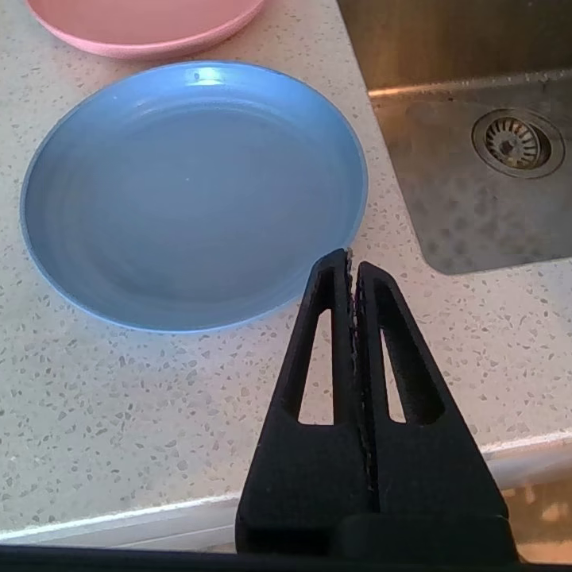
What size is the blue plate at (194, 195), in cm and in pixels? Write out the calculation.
True span ≈ 19.2 cm
Endpoints: (23, 230), (365, 162)
Apparent span = √((365 − 23)² + (230 − 162)²) = 349 px
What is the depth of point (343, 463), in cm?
8.0
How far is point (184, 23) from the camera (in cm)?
39.8
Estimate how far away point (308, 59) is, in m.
0.387
